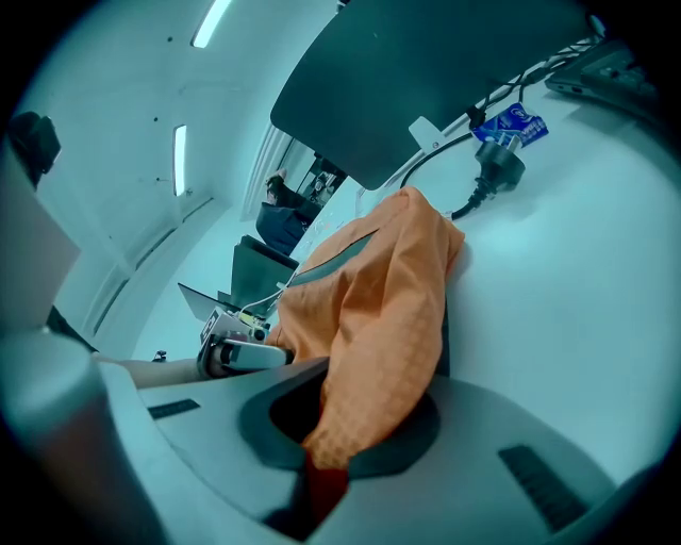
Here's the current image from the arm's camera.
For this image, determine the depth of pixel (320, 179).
Approximately 238.8 cm.
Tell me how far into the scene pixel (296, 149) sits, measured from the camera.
Approximately 264.0 cm.
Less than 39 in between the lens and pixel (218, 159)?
No.
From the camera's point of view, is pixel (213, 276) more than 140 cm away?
Yes.
